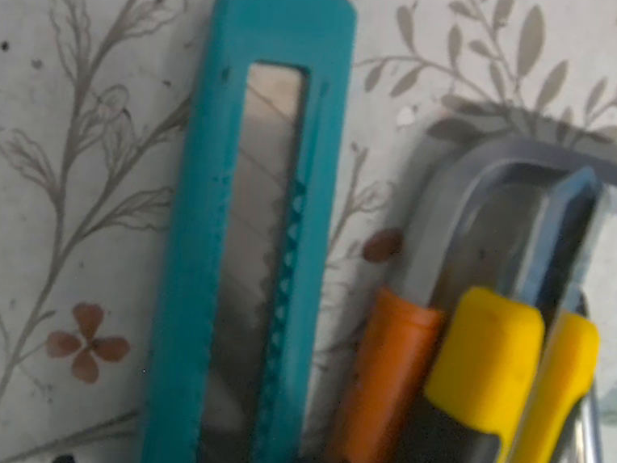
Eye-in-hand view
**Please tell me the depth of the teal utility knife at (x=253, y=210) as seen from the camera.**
97 mm.

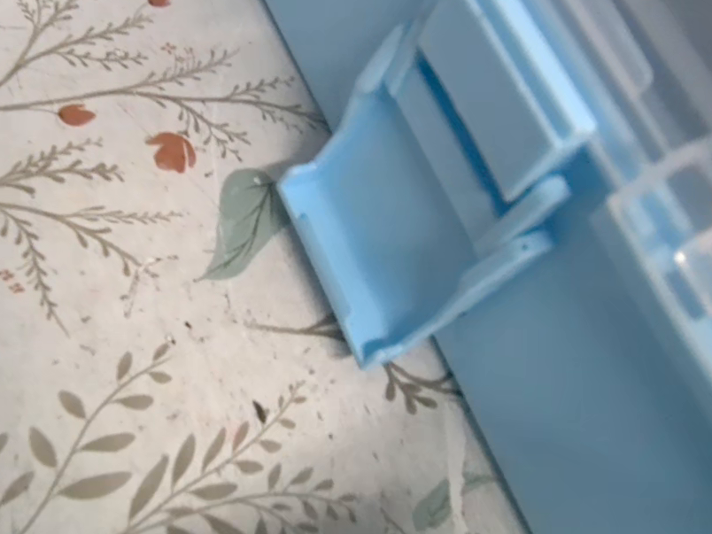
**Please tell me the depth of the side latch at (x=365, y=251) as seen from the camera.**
137 mm.

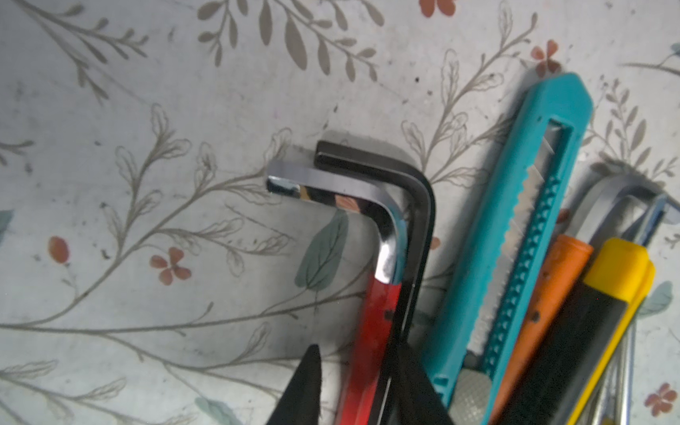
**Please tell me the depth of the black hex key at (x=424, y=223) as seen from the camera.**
92 mm.

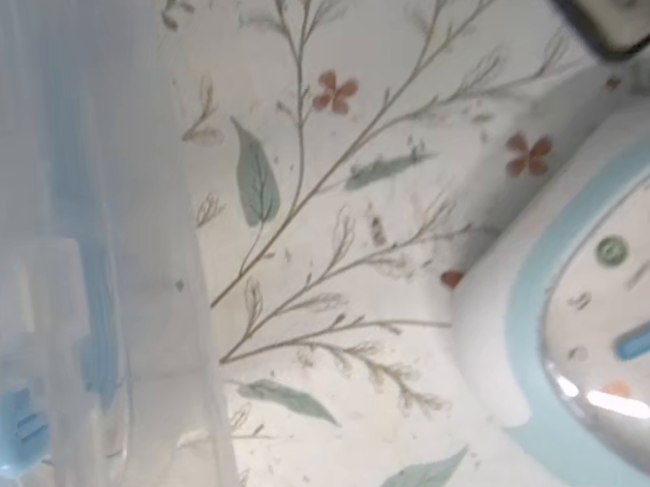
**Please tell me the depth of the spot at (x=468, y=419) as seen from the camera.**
235 mm.

